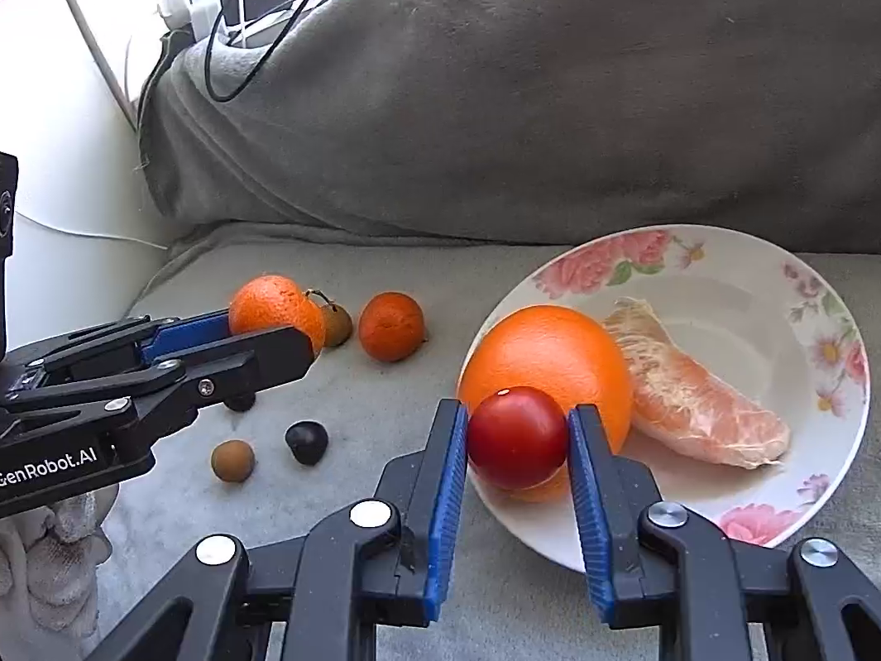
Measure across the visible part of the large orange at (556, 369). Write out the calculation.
Physical size: about 5.7 cm
Edge pixels: (477, 348), (632, 390)
Apparent size = sqrt((632 - 477)^2 + (390 - 348)^2) = 161 px
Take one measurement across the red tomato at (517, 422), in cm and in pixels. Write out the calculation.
Physical size: about 2.5 cm
Edge pixels: (517, 386), (517, 490)
Apparent size = 490 - 386 = 104 px
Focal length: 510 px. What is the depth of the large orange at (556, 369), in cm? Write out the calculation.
Depth = focal length * physical size / apparent size = 510 * 5.7 / 161 = 18.1 cm
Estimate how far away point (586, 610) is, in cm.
16.5
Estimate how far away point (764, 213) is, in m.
0.259
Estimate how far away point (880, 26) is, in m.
0.157
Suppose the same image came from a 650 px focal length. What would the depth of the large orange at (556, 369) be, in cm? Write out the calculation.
Depth = focal length * physical size / apparent size = 650 * 5.7 / 161 = 23.0 cm
